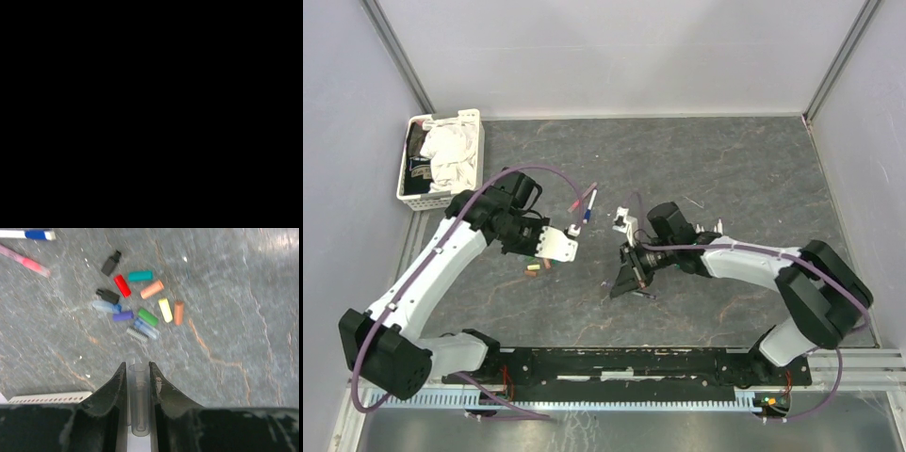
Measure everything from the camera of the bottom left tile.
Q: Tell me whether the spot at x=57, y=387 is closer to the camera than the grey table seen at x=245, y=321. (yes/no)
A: No.
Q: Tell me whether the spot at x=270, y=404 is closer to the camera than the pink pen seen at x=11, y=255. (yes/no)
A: No.
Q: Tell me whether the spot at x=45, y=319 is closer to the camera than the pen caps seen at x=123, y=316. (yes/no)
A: No.
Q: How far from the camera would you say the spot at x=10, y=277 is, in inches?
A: Approximately 12.5 in.
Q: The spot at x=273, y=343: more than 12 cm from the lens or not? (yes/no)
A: Yes.
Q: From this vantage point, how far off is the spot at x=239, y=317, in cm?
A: Approximately 26.5 cm.
